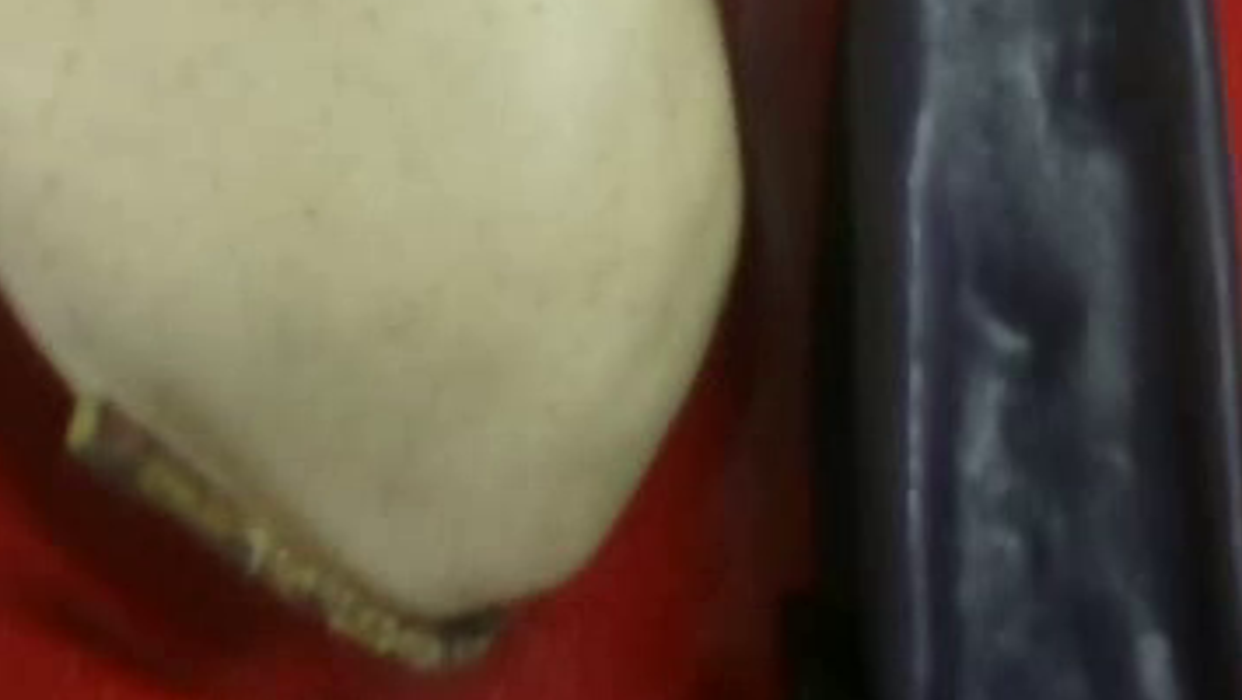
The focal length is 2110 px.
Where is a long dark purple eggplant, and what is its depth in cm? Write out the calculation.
Position in the image: (1054, 470)
Opposite edges: (849, 266), (1233, 241)
Size in pixels = √((1233 − 849)² + (266 − 241)²) = 385 px
Real size ≈ 2.9 cm
Distance from the camera = focal length × real size / size in pixels = 2110 × 2.9 / 385 = 15.9 cm
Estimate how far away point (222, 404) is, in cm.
17.1
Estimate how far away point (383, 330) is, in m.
0.168
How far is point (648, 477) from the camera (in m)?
0.218
